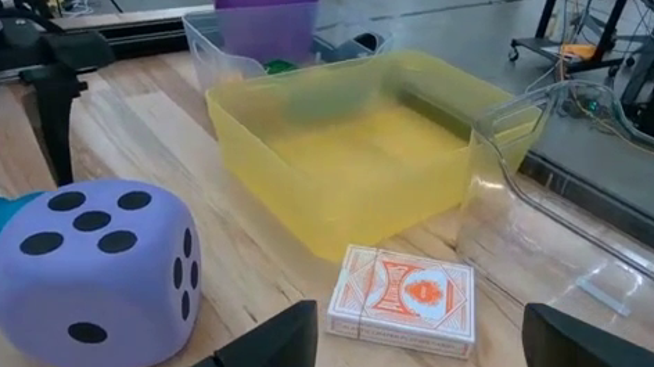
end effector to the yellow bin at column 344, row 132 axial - 396 mm
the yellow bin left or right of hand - left
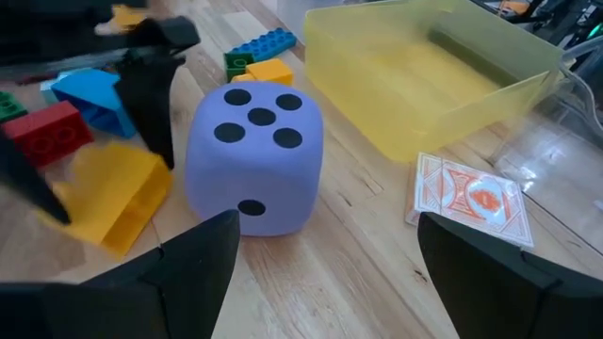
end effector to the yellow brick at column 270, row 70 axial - 221 mm
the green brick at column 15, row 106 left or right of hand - left
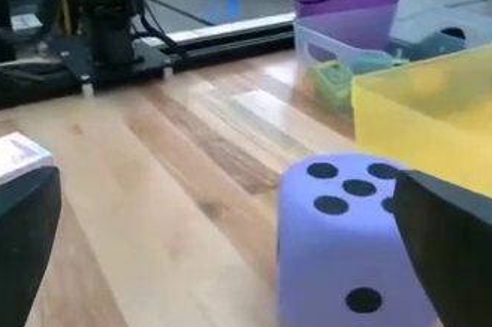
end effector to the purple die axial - 90 mm
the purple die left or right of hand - right
